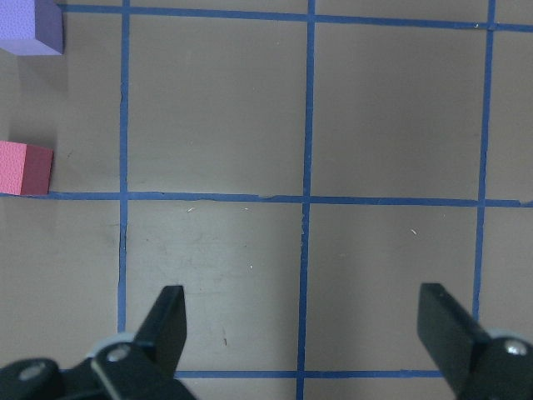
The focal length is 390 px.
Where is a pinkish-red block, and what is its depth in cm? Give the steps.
Pixel: (25, 169)
Endpoints: (26, 144), (26, 195)
Apparent size = 195 - 144 = 51 px
Physical size ~ 6.0 cm
Depth = focal length * physical size / apparent size = 390 * 6.0 / 51 = 45.9 cm
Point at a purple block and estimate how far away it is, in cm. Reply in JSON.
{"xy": [32, 27], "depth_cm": 43.9}
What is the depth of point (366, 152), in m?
0.520
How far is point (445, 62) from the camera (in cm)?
52.0
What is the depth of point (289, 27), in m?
0.508
